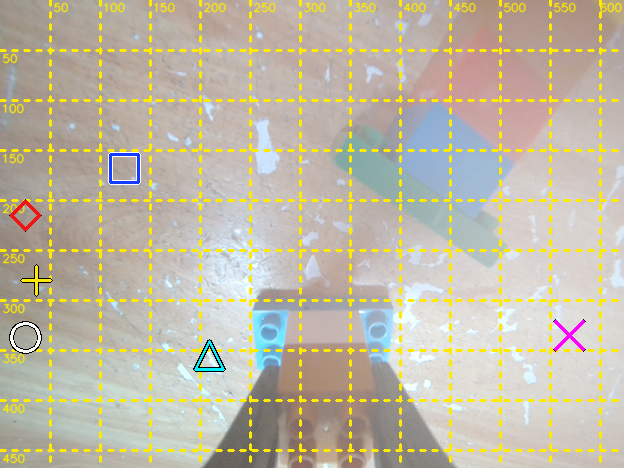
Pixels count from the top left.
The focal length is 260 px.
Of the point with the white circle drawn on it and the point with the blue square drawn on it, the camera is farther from the point with the white circle drawn on it.
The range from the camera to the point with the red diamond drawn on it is 10.8 centimeters.
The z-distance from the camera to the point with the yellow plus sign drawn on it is 11.8 centimeters.
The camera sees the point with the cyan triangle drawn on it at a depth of 13.2 centimeters.
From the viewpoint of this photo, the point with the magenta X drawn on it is 12.6 centimeters away.
